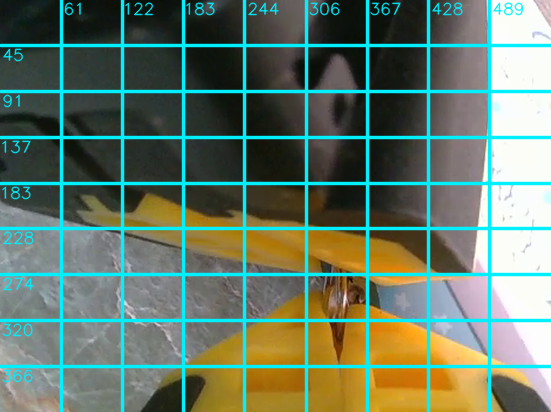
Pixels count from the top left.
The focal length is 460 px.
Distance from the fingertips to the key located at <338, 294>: 0.9 cm.
